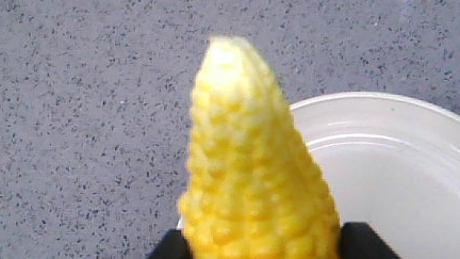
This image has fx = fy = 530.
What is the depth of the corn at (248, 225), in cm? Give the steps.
Physical span ≈ 3.3 cm
Edges: (183, 233), (336, 216)
Span in the image = √((336 − 183)² + (233 − 216)²) = 154 px
Distance from the camera = focal length × physical span ÷ span in the image = 530 × 3.3 ÷ 154 = 11.4 cm
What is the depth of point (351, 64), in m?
0.328
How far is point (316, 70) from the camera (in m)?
0.329
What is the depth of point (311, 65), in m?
0.331
